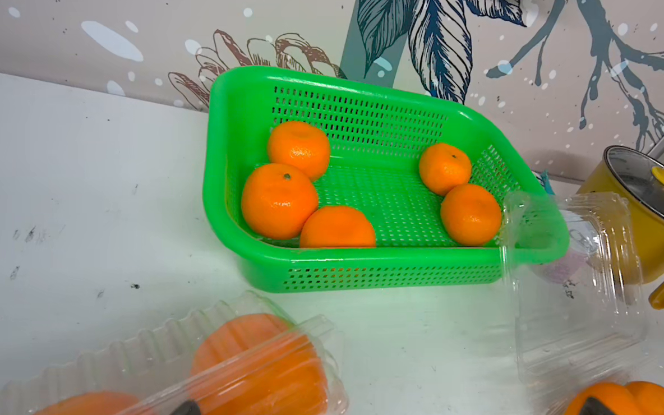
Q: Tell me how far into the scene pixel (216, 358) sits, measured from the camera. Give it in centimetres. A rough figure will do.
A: Somewhere near 19 cm.
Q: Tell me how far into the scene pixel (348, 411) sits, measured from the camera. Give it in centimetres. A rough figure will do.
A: Looks like 31 cm.
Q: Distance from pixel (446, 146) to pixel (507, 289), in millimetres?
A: The distance is about 202 mm.
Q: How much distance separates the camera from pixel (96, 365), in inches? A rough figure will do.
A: 12 in, roughly.
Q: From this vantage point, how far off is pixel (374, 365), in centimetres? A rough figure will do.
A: 34 cm from the camera.
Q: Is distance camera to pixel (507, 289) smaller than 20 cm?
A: No
